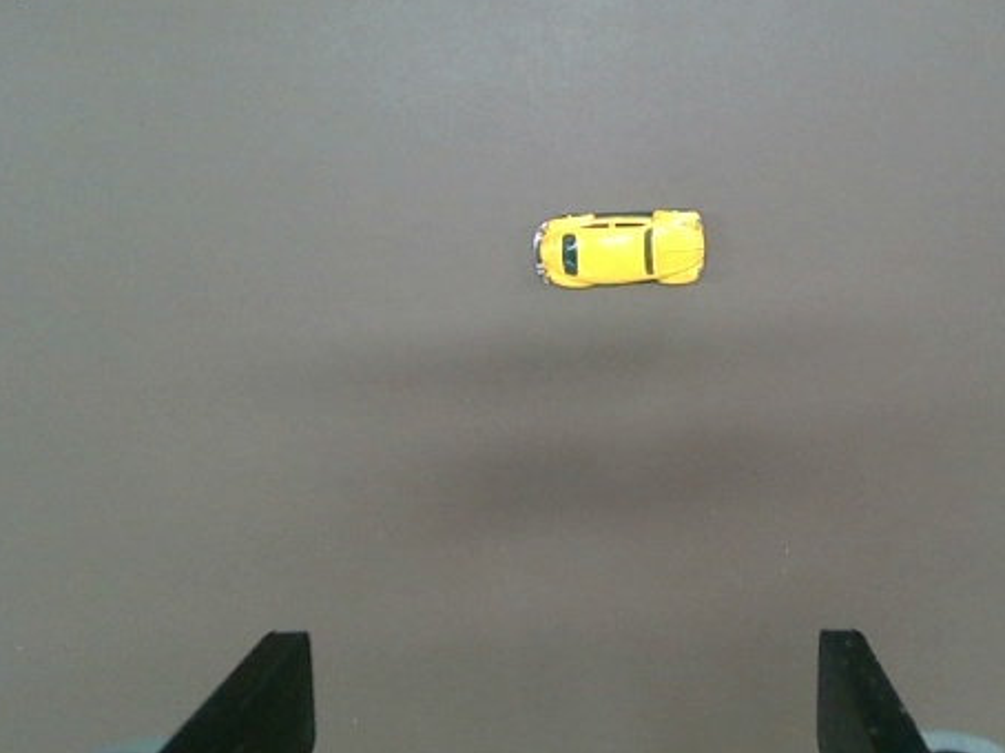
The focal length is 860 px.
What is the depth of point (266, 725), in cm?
13.1
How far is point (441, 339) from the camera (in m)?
0.57
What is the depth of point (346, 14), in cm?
52.2
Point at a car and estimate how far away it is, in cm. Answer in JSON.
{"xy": [627, 244], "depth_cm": 53.2}
